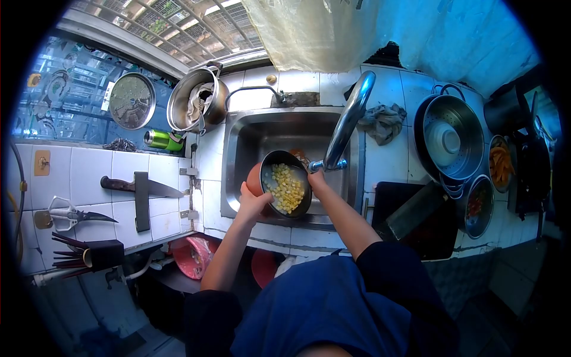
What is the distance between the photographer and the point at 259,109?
0.619m

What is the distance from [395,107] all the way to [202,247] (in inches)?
36.62

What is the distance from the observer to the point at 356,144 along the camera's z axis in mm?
539

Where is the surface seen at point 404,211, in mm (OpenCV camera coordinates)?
(361, 85, 487)

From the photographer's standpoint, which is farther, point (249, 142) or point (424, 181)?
point (249, 142)

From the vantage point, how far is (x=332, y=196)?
1.490ft

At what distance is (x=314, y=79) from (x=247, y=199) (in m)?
0.471

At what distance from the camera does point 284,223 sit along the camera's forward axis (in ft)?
1.966

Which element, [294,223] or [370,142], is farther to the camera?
[294,223]

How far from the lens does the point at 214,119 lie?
59.2 centimetres

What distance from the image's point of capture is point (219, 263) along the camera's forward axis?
344mm

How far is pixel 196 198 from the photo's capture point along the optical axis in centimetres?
71.1

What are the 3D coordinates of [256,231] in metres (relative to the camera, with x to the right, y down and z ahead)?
(-0.115, 0.173, 0.643)

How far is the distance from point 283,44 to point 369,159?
16.78 inches

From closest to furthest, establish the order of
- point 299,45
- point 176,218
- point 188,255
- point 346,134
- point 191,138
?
point 346,134 → point 299,45 → point 176,218 → point 191,138 → point 188,255

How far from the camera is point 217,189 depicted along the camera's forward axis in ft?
2.236

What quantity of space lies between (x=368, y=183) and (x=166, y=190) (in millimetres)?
714

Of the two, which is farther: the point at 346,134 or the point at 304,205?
the point at 304,205

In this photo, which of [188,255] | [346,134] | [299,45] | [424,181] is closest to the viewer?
[346,134]

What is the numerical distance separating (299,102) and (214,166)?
15.70 inches

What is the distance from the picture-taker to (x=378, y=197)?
1.714ft

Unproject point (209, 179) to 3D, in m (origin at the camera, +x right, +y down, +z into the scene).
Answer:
(-0.317, -0.019, 0.689)

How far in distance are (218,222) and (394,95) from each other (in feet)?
2.665
